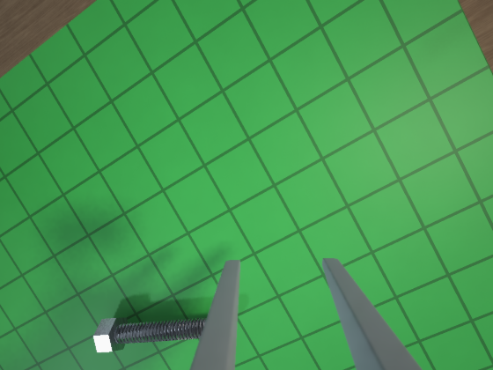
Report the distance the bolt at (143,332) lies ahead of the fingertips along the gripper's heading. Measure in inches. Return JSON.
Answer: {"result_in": 2.3}
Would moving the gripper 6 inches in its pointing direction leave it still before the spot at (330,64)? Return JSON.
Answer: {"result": false}
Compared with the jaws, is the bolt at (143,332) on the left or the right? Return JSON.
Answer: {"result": "left"}
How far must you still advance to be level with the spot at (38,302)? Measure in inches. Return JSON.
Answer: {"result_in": 3.5}
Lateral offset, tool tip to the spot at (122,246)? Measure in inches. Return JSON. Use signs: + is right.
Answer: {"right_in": -4.8}
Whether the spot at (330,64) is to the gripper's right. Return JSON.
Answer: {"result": true}
